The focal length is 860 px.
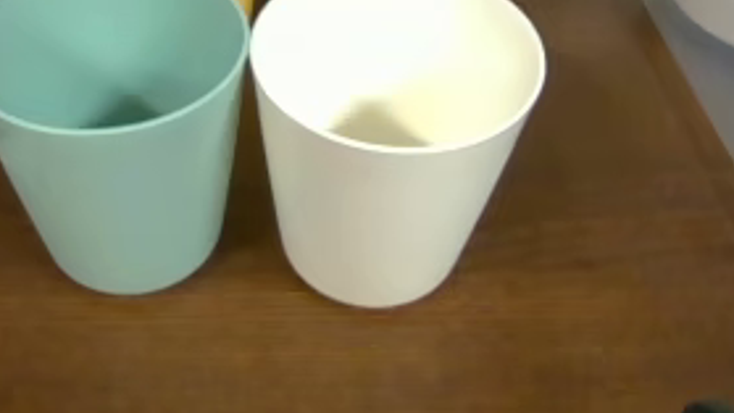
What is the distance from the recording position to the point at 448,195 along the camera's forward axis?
0.22 m

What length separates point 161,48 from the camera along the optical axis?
0.862ft

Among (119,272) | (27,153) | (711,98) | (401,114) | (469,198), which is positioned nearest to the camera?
(27,153)

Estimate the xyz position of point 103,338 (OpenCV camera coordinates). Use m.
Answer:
(-0.081, 0.040, 0.257)

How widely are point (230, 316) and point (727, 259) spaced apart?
0.541ft

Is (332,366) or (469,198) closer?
(469,198)

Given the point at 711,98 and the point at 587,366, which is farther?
the point at 711,98

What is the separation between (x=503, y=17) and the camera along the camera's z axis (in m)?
0.24

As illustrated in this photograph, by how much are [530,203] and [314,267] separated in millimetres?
88

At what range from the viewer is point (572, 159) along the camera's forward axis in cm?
32.2

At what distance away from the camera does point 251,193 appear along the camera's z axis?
29.9 cm

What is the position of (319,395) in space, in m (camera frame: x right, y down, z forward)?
(-0.014, 0.055, 0.252)

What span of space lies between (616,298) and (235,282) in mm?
121

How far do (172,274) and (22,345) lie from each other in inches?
1.97

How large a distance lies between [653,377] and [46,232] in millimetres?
185

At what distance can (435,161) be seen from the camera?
8.07 inches

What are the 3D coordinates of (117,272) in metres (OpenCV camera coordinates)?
(-0.076, 0.020, 0.254)

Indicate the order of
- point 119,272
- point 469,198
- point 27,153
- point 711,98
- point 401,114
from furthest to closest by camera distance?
point 711,98
point 401,114
point 119,272
point 469,198
point 27,153

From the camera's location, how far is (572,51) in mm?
363

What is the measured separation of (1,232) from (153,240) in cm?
7.3

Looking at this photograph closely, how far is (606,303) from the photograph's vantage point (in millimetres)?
282

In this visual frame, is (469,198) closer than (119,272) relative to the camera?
Yes

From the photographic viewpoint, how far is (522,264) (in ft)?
0.95
